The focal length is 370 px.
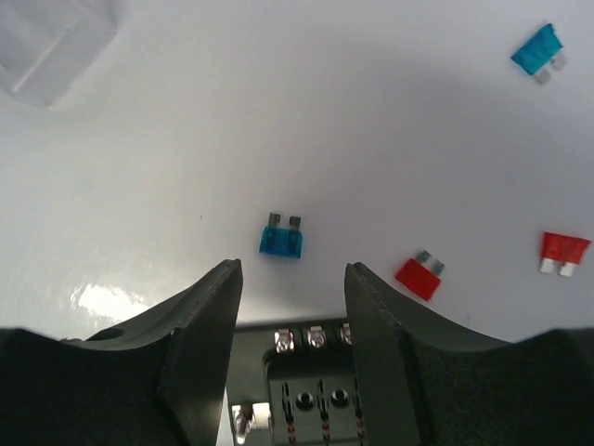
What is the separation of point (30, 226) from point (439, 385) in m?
0.191

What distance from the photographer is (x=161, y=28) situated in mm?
160

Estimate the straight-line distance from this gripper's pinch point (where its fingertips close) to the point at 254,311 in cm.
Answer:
3.7

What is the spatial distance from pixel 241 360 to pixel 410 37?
0.165 m

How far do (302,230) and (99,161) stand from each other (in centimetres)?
9.9

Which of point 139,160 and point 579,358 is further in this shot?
point 139,160

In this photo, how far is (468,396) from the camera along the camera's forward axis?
5.1 centimetres

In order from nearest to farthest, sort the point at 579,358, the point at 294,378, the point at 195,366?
the point at 579,358 → the point at 195,366 → the point at 294,378

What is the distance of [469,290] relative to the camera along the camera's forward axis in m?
0.170

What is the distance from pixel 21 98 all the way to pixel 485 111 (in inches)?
8.25

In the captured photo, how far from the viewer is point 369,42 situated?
15.9cm

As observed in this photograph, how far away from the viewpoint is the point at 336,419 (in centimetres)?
15.6

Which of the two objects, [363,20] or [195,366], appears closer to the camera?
[195,366]

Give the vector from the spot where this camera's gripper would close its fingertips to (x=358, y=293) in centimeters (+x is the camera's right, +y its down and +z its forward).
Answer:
(2.4, 0.3, -3.3)

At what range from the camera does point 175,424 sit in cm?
7.0

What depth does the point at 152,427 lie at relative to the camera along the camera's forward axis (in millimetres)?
64

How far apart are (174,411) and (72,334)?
14.1 cm

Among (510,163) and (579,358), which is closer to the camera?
(579,358)

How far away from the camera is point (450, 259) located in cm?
16.9

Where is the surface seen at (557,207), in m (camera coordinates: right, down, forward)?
(0.118, -0.008, 0.165)

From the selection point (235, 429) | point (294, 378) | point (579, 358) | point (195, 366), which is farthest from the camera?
point (235, 429)

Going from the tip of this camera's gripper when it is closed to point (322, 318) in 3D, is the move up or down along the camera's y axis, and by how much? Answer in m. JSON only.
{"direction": "down", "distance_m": 0.026}

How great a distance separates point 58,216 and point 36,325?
56mm

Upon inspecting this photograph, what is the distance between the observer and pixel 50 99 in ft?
0.538

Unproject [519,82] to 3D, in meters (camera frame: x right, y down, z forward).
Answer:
(0.097, -0.063, 0.159)

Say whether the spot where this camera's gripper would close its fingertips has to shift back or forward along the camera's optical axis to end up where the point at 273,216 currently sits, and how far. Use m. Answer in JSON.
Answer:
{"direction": "forward", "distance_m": 0.019}

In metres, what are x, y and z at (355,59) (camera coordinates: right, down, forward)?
(0.024, -0.073, 0.160)
